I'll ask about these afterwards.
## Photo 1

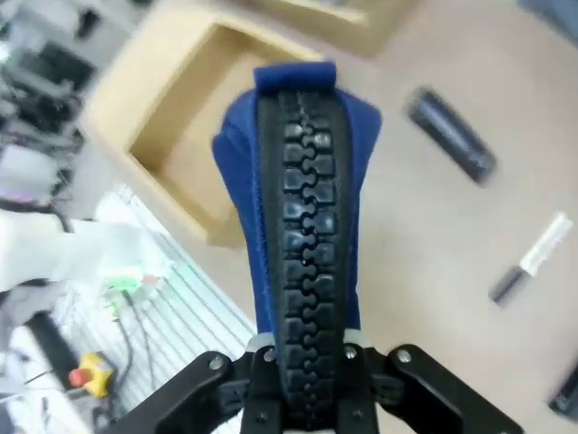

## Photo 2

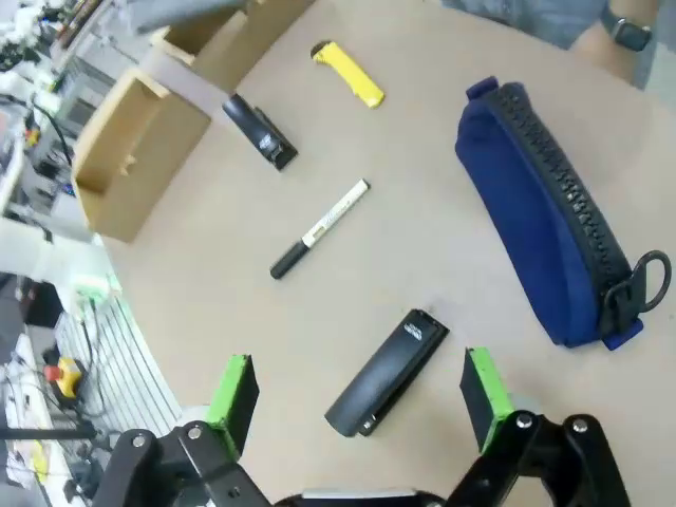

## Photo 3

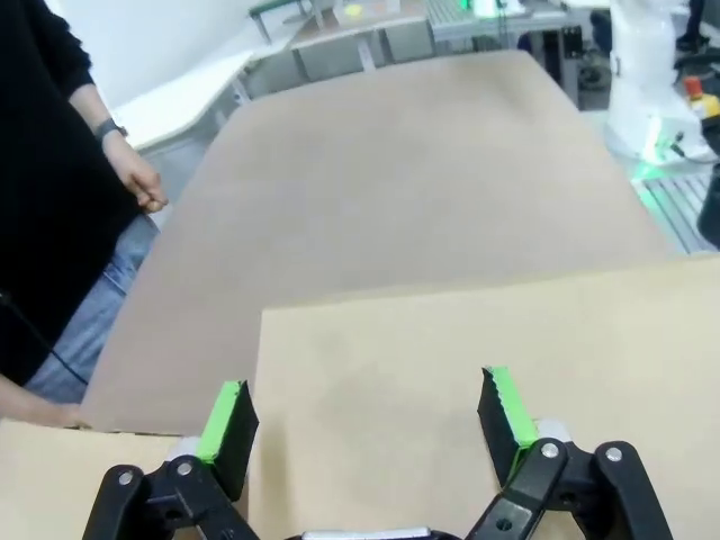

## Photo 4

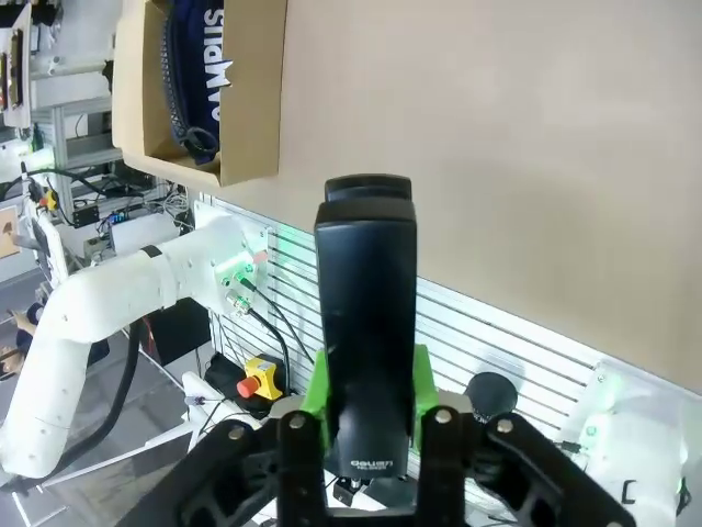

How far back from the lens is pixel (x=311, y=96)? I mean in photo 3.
That's 27.9 in.
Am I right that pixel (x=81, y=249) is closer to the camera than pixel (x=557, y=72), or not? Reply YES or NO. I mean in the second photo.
NO
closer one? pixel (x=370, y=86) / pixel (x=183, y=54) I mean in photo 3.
Pixel (x=370, y=86) is nearer the lens.
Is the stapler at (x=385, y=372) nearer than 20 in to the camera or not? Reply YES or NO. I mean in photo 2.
YES
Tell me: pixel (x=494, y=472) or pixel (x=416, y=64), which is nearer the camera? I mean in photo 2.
That's pixel (x=494, y=472).
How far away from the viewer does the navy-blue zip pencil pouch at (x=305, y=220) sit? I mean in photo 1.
Roughly 3.3 in.
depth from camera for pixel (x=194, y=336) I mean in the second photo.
Maybe 17.1 in.
